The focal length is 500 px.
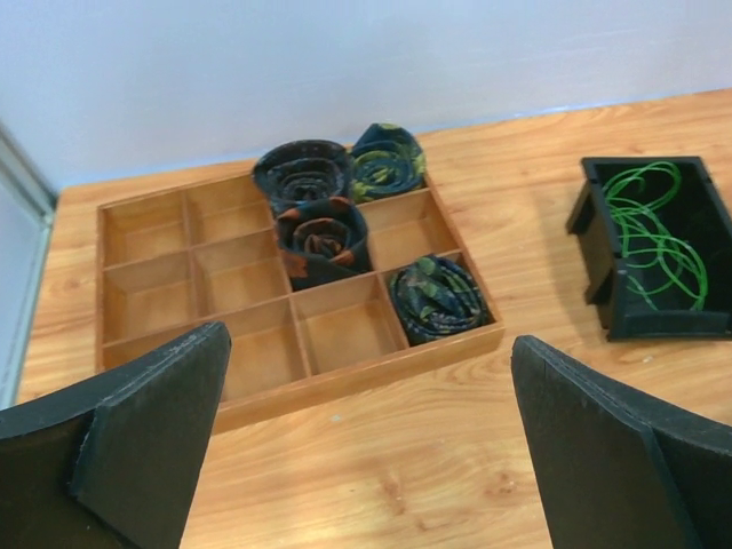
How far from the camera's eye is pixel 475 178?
1.936 feet

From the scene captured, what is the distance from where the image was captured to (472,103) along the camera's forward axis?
62.2cm

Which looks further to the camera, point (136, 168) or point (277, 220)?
point (136, 168)

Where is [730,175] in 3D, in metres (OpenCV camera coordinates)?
(0.436, -0.118, 0.580)

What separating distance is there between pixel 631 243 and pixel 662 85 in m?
0.277

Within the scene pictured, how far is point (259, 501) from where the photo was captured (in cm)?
39.6

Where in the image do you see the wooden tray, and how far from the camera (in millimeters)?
(221, 275), 519 millimeters

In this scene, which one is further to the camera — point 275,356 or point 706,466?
point 275,356

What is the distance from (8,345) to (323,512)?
1.195 ft

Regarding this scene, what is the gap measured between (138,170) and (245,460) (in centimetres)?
39.1

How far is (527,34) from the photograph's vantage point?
1.827 feet

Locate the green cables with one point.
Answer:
[657,228]

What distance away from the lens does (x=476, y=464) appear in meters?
0.406

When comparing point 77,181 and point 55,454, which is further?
point 77,181

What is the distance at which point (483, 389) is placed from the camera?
443mm

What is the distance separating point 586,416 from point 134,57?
549 millimetres

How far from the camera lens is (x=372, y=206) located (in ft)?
1.682

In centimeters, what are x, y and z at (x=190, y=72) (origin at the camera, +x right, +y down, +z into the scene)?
(-18.6, -21.4, 52.4)

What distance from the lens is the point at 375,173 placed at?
54.9 cm
